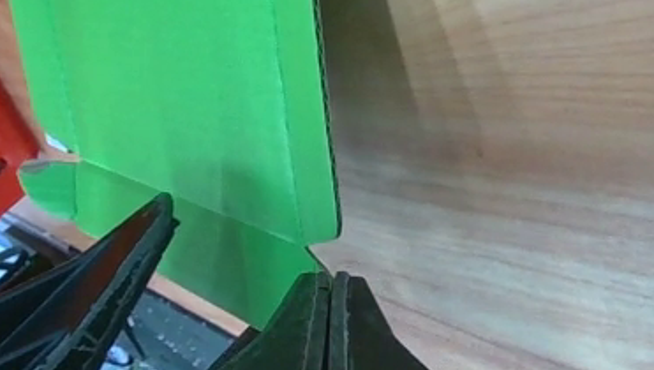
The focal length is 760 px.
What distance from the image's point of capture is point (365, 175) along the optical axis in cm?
18.5

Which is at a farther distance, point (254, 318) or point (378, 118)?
point (254, 318)

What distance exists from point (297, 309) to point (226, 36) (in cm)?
7.0

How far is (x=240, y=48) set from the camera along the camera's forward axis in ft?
0.52

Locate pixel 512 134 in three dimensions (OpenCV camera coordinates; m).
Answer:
(0.034, -0.009, 0.139)

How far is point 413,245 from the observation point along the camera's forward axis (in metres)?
0.19

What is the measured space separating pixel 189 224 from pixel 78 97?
63mm

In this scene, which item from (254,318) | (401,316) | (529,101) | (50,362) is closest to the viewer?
(529,101)

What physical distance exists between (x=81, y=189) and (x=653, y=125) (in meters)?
0.19

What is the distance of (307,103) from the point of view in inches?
5.80

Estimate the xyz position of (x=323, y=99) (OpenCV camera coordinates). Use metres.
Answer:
(-0.001, -0.016, 0.145)

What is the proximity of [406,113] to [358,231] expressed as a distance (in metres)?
0.06

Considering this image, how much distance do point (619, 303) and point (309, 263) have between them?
0.06 meters

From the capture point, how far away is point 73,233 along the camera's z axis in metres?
0.49

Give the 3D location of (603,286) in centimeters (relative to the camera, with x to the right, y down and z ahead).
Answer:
(5.4, 2.0, 14.6)

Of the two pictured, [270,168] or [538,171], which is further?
[270,168]

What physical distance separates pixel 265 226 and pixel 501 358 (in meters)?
0.07

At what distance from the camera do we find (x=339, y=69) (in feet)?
0.55

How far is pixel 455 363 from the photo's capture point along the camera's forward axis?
0.21 metres

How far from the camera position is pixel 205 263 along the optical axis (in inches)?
8.06

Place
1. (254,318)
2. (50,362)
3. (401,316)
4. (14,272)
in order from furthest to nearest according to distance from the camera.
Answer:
(14,272)
(401,316)
(254,318)
(50,362)

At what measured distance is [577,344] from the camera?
0.535ft
